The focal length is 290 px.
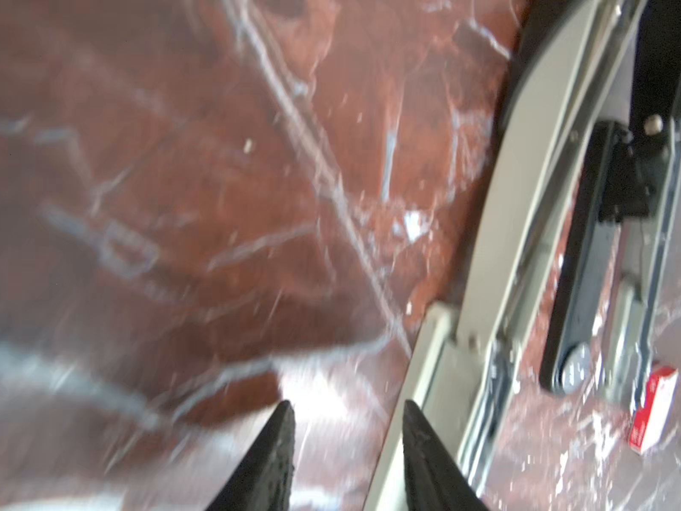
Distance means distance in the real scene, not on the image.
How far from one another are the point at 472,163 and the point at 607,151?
0.285ft

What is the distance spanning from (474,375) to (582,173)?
0.125 meters

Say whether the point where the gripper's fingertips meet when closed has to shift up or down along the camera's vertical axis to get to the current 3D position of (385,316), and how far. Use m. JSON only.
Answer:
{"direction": "up", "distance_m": 0.028}

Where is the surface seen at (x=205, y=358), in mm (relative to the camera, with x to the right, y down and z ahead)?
(-41, 30, 89)

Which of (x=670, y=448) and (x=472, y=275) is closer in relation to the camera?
(x=472, y=275)

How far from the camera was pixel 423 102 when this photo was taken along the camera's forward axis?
4.08 inches

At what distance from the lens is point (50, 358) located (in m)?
0.074

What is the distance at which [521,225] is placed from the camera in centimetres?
10.3

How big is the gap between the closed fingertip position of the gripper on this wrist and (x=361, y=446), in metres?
0.041

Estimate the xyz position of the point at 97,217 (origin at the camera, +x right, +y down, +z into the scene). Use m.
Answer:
(-0.060, -0.009, 0.072)

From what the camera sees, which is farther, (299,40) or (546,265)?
(546,265)

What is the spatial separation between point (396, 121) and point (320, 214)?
4.1 centimetres

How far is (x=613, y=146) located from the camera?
0.471 feet

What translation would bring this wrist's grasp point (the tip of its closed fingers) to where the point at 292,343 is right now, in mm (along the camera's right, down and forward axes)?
(-18, -22, 6)

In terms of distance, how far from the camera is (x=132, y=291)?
0.256 ft

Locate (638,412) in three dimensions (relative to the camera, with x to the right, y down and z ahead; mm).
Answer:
(272, 133, 254)

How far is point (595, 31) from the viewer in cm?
9.7

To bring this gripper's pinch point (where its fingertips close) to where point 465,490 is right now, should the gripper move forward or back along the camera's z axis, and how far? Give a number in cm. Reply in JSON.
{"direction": "back", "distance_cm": 3.5}

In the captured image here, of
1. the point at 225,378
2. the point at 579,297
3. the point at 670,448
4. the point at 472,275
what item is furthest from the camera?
the point at 670,448

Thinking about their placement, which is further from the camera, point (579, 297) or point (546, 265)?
point (579, 297)

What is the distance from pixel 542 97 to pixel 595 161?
0.246ft

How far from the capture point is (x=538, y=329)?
164 mm

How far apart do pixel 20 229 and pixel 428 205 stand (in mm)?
118

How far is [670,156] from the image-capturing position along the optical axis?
0.420 feet

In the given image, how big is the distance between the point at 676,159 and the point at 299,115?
0.175 meters

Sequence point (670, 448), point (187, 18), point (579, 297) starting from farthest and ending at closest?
point (670, 448), point (579, 297), point (187, 18)

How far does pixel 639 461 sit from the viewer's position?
0.295 m
